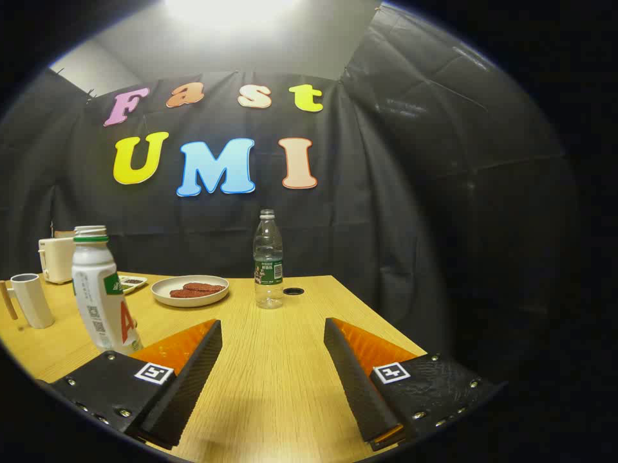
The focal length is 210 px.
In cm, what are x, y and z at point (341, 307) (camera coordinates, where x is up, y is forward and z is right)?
(-17.7, 40.4, 7.1)

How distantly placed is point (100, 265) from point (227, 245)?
2.469 feet

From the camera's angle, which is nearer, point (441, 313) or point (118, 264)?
point (441, 313)

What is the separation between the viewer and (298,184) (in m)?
0.919

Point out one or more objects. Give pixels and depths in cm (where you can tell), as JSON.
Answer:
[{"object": "light wooden table", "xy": [271, 386], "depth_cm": 15.2}, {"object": "clear plastic water bottle", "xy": [268, 260]}, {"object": "white bottle", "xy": [101, 295], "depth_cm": 10.3}, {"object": "small tray", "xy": [133, 281], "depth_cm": 43.9}, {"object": "white cup", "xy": [32, 299]}, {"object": "shallow white plate", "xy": [190, 297]}]

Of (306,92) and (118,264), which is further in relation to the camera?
(306,92)

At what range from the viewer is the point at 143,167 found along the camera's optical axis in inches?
30.13

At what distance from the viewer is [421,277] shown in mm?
666

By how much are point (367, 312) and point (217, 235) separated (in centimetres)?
70.6

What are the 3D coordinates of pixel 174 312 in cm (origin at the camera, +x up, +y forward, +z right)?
(-18.4, 32.2, -25.8)

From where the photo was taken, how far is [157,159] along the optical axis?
30.77 inches

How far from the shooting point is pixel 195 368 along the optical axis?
2.76 inches

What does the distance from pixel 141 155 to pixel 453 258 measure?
143.5cm

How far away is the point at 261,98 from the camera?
0.909 metres

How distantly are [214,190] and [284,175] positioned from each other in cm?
32.2

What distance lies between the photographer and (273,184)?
0.896 metres

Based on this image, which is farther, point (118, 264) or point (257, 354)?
point (118, 264)

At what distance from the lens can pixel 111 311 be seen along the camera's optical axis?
4.28 inches
